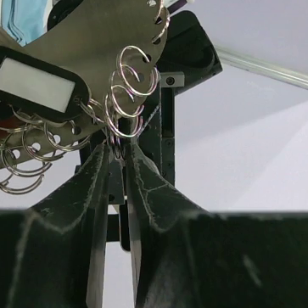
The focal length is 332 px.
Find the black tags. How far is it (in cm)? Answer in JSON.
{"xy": [33, 82], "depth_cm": 14.0}
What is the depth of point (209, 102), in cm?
95.9
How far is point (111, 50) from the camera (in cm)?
17.9
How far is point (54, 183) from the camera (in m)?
0.78
